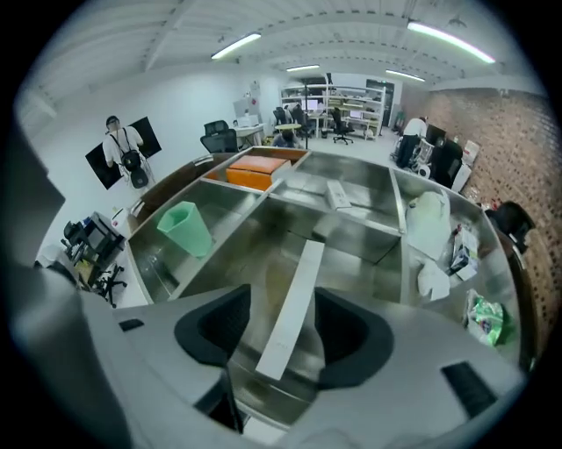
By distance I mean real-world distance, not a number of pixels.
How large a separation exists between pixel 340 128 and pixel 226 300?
4.404 metres

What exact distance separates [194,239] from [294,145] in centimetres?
237.5

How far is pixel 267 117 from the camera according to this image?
12.650 ft

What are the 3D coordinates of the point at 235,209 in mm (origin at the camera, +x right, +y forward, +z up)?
(-106, 292, 27)

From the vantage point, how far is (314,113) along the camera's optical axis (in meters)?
3.542

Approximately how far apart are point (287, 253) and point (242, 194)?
0.442 ft

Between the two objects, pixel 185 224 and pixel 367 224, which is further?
pixel 185 224

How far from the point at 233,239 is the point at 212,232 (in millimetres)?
134

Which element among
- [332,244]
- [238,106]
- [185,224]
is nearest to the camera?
[185,224]

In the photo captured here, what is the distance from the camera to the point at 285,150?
0.361 m

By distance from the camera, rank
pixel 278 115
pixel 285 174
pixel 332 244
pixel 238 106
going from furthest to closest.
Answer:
1. pixel 278 115
2. pixel 238 106
3. pixel 285 174
4. pixel 332 244

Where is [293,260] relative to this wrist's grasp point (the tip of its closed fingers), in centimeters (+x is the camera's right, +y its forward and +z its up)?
(2.7, 10.5, -1.3)

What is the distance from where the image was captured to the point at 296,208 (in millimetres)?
195

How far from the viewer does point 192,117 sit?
2185 millimetres

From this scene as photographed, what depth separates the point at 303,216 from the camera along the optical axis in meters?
0.200

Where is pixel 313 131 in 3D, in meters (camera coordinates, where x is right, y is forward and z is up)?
(1.137, 4.061, 3.185)

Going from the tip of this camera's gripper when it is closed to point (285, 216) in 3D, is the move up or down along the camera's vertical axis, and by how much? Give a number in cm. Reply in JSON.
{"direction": "up", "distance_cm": 6.1}

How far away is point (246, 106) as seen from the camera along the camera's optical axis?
9.018 ft

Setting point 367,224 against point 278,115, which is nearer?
point 367,224

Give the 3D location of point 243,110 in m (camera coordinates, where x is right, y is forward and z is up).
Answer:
(-1.027, 2.852, 2.994)

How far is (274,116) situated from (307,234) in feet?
18.013

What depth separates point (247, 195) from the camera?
23.0 centimetres

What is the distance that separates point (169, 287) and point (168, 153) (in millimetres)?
3308

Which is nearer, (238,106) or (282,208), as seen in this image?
(282,208)

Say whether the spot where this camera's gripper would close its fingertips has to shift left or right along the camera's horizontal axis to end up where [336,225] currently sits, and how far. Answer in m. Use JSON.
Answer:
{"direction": "right", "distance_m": 0.085}

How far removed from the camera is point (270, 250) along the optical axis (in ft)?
0.752

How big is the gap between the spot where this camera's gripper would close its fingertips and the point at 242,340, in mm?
119
